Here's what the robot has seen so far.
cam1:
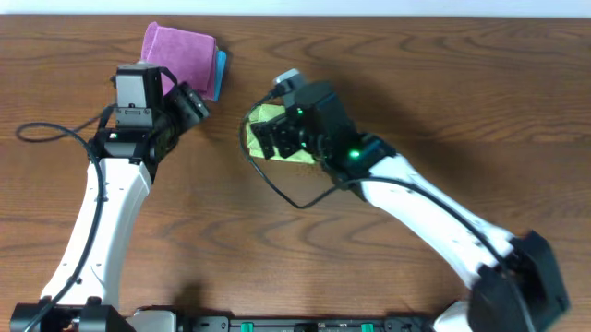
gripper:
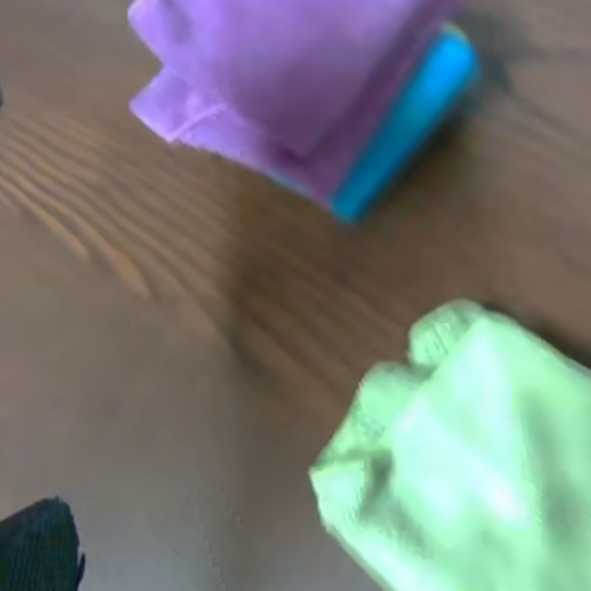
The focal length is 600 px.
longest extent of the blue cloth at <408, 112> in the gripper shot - 118 millimetres
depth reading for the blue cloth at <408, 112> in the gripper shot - 325 millimetres
